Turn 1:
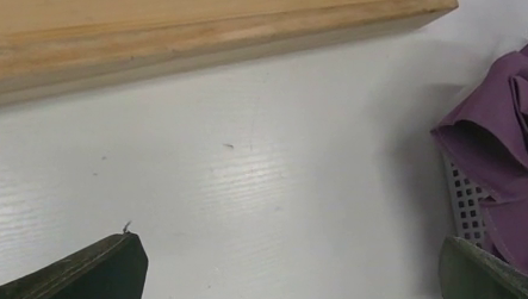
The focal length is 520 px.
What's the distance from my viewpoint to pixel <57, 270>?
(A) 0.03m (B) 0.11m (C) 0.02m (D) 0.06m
B
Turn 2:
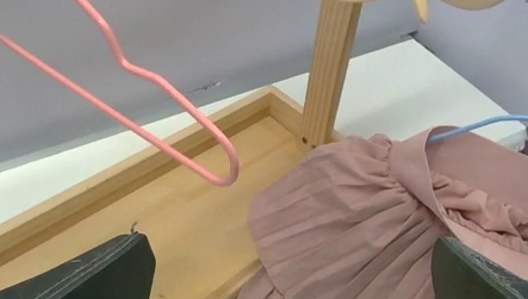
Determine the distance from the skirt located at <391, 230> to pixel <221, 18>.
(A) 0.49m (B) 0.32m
A
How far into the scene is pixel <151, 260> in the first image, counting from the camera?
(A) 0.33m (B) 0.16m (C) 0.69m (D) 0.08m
A
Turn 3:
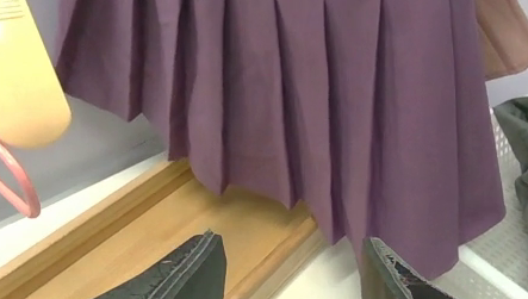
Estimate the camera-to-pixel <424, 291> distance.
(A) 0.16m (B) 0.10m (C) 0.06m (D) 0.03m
B
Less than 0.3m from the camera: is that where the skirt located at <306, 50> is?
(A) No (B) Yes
A
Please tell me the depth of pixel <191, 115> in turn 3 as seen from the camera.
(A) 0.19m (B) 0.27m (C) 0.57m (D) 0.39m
C
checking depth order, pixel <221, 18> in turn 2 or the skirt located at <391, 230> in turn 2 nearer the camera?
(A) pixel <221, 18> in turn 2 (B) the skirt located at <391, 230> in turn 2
B
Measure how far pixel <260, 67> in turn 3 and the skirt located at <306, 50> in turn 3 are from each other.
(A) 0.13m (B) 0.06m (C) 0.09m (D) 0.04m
B
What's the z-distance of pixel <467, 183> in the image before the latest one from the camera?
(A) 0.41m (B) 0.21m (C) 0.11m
A
